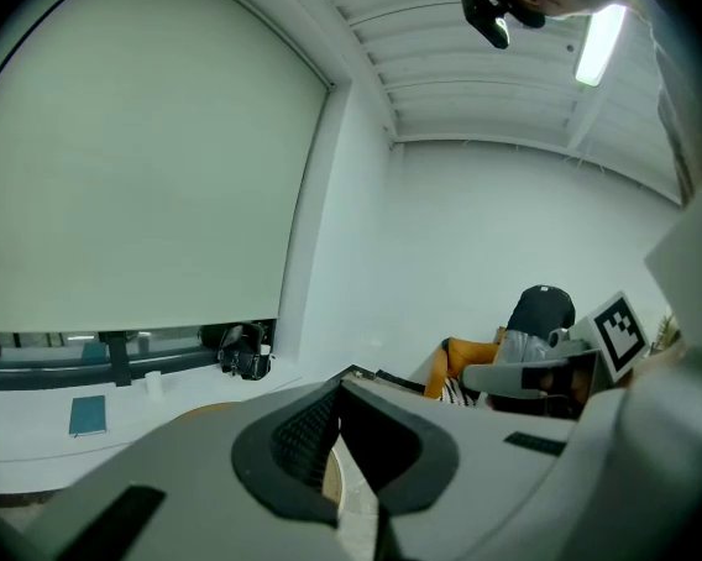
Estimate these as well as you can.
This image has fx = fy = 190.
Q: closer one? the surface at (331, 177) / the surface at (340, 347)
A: surface at (331, 177)
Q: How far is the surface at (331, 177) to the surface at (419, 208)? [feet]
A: 3.6
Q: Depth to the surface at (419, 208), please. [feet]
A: 6.1
